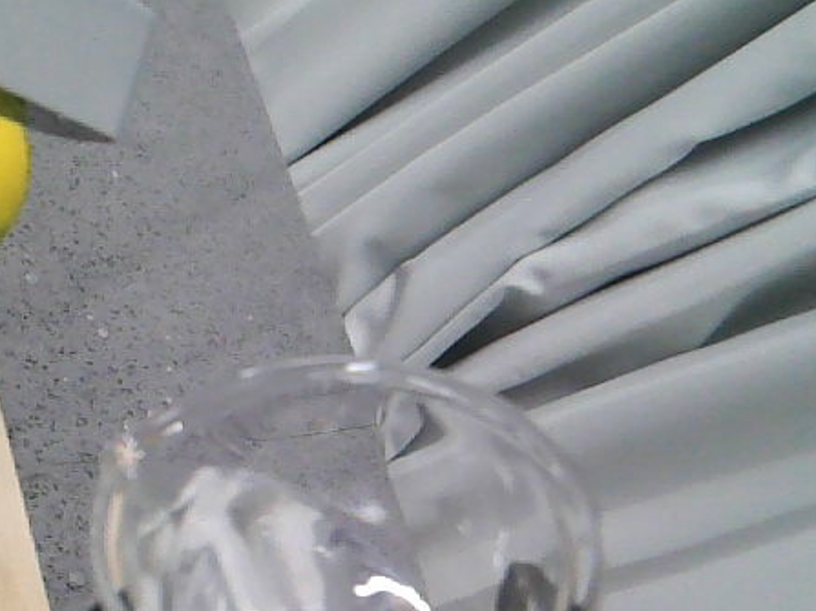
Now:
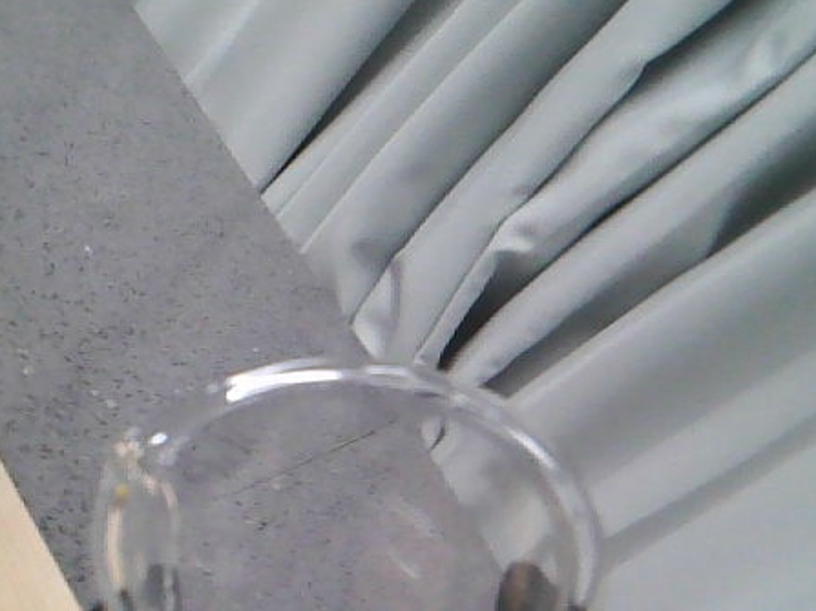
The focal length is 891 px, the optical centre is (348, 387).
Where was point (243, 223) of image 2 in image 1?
[266, 191]
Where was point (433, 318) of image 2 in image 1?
[427, 332]
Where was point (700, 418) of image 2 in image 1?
[655, 494]
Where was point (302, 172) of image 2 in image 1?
[334, 157]
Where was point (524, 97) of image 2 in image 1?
[571, 144]
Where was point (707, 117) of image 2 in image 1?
[742, 211]
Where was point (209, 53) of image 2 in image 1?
[272, 15]
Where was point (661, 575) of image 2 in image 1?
out of view
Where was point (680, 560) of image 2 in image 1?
out of view
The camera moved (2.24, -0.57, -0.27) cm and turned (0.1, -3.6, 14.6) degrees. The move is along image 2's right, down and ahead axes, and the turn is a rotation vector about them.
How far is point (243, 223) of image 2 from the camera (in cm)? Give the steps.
Match in image 1: (266, 191)
Lens distortion: small
Without the rotation = (266, 191) rotated by (-0.1, 3.6, -14.6) degrees = (275, 213)
Shift in x = 275 − 243 = 32 px
Pixels from centre = 275 − 348 = -73 px
Depth = (focal length × move right − pixels from centre × move ahead) / shift = (891 × 2.24 − (-73) × (-0.27)) / 32 = (1995.84 − 19.71) / 32 = 1976.13 / 32 = 61.8 cm
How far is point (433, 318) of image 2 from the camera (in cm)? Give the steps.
Match in image 1: (427, 332)
Lens distortion: small
Without the rotation = (427, 332) rotated by (-0.1, 3.6, -14.6) degrees = (467, 308)
Shift in x = 467 − 433 = 34 px
Pixels from centre = 467 − 348 = 119 px
Depth = (focal length × move right − pixels from centre × move ahead) / shift = (891 × 2.24 − 119 × (-0.27)) / 34 = (1995.84 − (-32.13)) / 34 = 2027.97 / 34 = 59.6 cm
